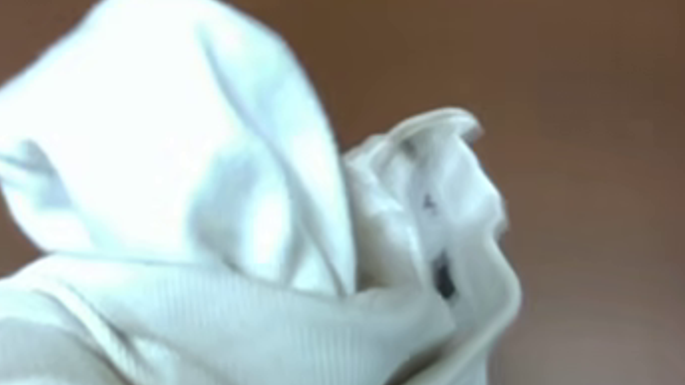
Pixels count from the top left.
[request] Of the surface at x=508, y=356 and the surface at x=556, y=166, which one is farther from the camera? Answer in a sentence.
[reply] The surface at x=556, y=166 is farther.
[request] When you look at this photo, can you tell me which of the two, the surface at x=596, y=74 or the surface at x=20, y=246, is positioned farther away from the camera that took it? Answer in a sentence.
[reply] The surface at x=596, y=74, it's more distant.
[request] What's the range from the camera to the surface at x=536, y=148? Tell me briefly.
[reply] Roughly 37.5cm from the viewpoint.
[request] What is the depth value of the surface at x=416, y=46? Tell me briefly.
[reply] 36.9cm, roughly.
